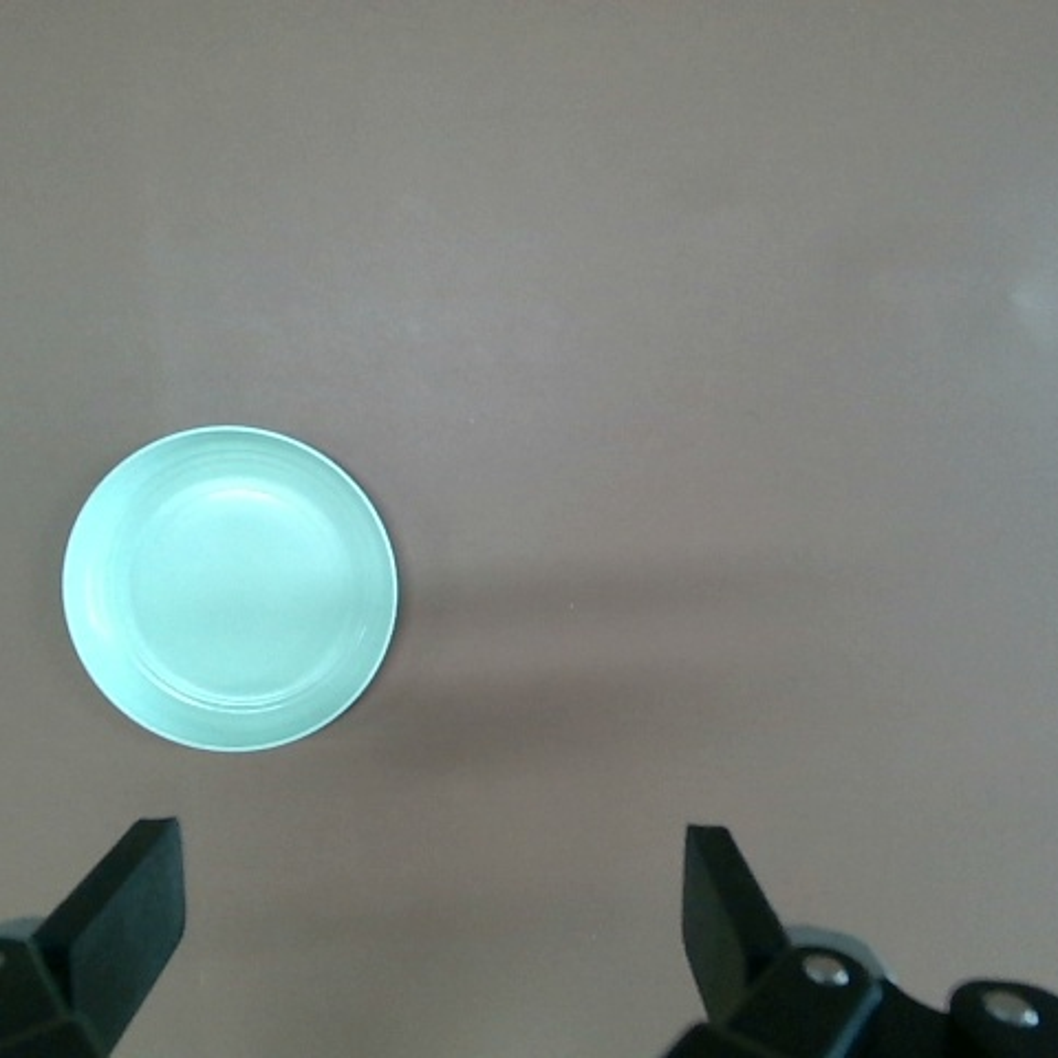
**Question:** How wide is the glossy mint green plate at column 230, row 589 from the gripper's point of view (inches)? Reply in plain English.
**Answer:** 7.8 inches wide.

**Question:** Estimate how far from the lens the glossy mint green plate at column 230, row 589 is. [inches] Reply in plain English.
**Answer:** Looks like 20.9 inches.

